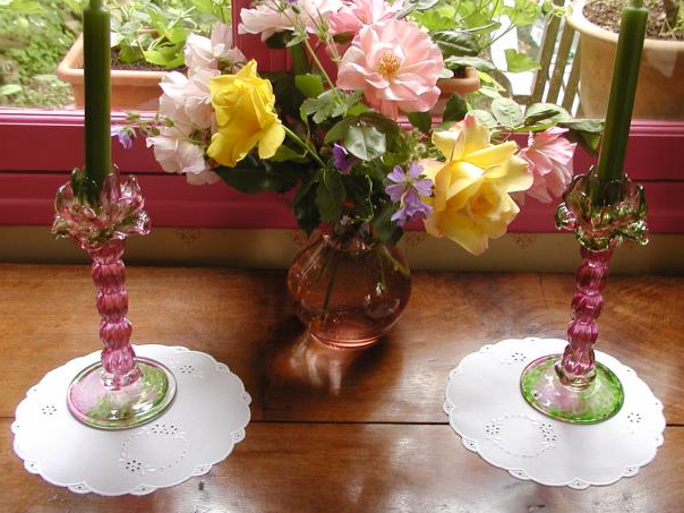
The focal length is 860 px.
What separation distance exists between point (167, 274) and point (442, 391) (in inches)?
15.5

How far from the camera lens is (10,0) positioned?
111cm

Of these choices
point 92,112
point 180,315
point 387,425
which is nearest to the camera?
point 92,112

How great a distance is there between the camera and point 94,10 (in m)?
0.67

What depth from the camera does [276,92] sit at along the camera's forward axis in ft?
2.78

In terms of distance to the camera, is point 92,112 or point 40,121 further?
point 40,121

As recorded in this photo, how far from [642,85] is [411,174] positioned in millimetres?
535

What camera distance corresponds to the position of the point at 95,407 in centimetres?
87

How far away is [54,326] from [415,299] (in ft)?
1.41

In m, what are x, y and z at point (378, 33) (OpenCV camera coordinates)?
(0.03, -0.19, 0.75)

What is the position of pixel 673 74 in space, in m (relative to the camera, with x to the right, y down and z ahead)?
(0.42, -0.23, 1.11)

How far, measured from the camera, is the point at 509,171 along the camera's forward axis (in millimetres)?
735

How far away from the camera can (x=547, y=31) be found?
1.14 metres

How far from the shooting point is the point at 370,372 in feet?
3.10

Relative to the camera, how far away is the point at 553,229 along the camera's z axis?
114 centimetres

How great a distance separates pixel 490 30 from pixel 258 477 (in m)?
0.50

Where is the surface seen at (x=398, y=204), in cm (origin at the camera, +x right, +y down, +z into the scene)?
(5, -5, 78)

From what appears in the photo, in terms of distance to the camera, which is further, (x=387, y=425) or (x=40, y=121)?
(x=40, y=121)

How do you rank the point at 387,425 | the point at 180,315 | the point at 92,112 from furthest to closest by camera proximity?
the point at 180,315 > the point at 387,425 > the point at 92,112

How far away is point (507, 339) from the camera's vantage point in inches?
39.7

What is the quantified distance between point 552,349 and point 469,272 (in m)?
0.19

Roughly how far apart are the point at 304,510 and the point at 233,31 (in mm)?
554

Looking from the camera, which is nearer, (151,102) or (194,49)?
(194,49)
